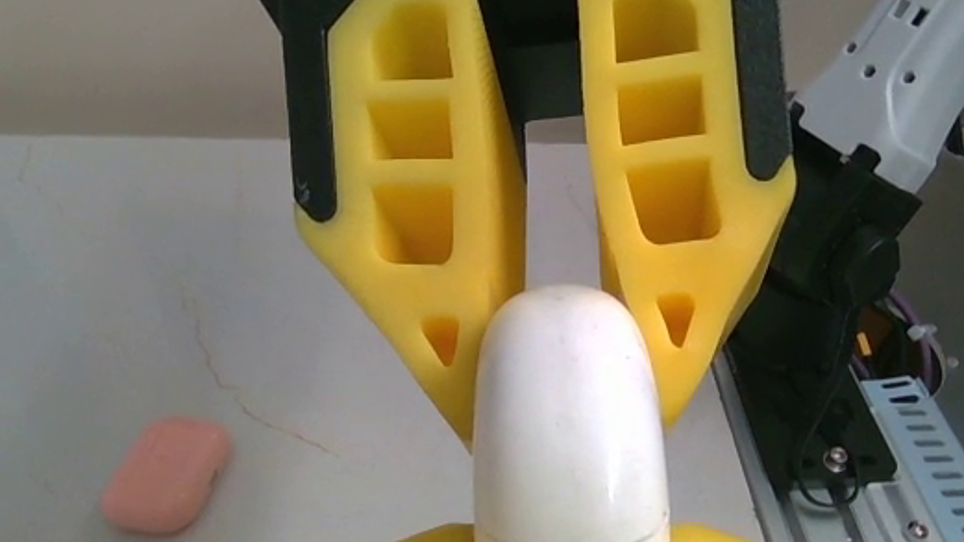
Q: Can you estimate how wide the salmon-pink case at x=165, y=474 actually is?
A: about 4.5 cm
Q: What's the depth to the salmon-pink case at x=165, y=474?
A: about 34.3 cm
